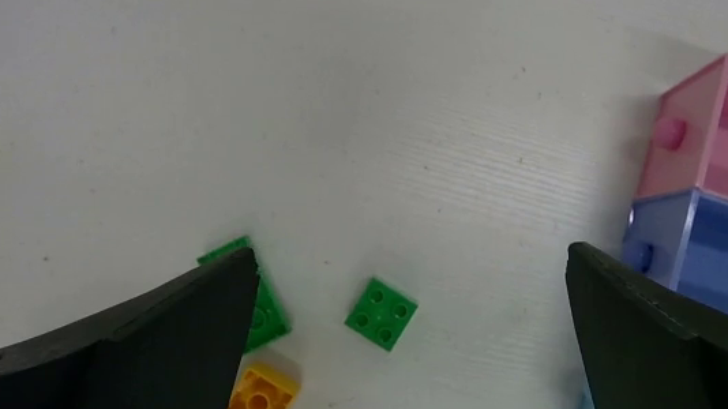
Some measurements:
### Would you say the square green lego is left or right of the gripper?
Relative to the gripper, the square green lego is on the left.

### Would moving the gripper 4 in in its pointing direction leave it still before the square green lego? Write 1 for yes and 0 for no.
0

